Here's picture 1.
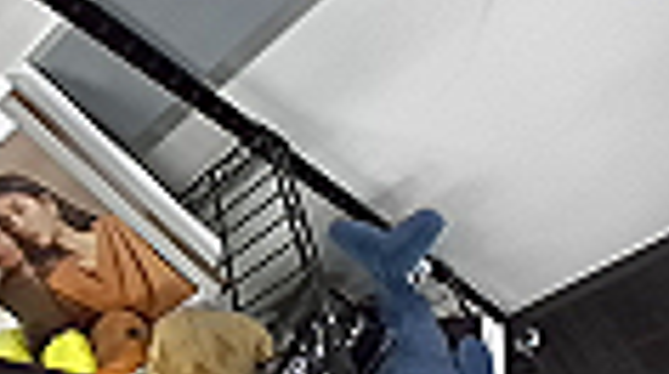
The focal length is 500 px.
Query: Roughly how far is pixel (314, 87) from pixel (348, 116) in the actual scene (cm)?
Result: About 5.5 cm
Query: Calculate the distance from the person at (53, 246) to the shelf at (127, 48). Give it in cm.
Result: About 18.2 cm
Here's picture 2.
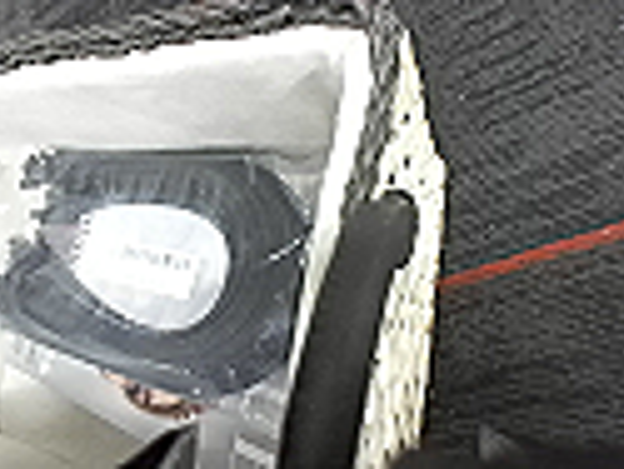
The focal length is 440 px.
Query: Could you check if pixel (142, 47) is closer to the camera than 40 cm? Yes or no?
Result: Yes
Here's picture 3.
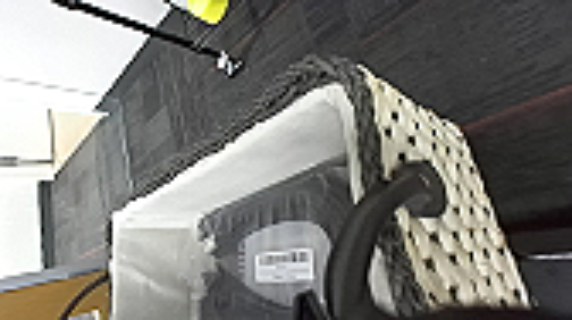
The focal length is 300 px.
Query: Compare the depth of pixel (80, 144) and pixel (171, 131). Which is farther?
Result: Pixel (80, 144)
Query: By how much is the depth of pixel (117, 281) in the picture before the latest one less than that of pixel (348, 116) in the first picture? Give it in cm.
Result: 27.0 cm
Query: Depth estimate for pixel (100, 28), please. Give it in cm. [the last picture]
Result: About 130.7 cm
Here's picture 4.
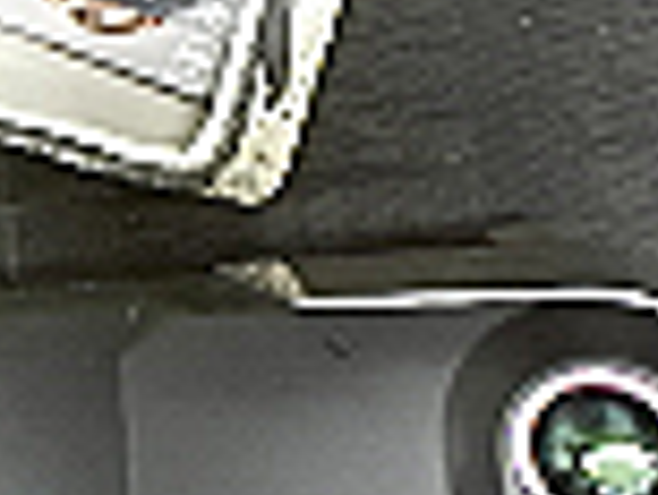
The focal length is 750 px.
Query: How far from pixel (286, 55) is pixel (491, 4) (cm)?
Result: About 21.4 cm
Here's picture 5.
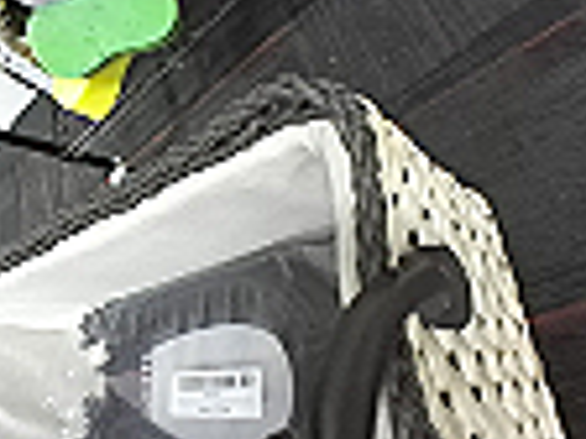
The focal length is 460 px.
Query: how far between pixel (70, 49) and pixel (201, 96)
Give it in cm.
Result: About 33.1 cm
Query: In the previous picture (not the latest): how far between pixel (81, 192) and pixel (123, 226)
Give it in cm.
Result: About 4.7 cm
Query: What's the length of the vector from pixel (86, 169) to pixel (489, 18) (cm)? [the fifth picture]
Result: About 96.9 cm
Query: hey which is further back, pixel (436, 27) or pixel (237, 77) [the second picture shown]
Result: Pixel (436, 27)
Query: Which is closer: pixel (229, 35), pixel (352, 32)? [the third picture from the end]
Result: Pixel (352, 32)
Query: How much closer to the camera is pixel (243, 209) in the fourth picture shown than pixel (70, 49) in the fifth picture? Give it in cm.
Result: 8.9 cm
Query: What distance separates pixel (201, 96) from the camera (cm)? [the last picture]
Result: About 95.7 cm
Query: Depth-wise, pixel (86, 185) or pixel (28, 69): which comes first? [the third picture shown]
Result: Pixel (28, 69)
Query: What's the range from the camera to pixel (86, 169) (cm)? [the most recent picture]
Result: About 116.6 cm
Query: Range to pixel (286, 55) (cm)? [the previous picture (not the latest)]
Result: About 39.8 cm
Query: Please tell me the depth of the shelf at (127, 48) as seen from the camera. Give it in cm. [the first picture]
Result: About 40.4 cm
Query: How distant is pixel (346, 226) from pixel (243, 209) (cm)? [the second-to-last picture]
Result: About 7.8 cm
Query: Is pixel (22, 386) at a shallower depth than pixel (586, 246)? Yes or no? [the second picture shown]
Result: No
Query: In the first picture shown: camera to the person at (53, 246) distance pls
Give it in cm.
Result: About 41.4 cm
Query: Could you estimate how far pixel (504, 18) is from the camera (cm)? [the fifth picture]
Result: About 64.0 cm
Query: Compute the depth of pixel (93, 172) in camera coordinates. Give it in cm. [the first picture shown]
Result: About 40.4 cm
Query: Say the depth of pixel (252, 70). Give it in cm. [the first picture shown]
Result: About 48.9 cm
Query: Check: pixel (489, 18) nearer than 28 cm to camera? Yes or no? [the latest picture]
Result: No
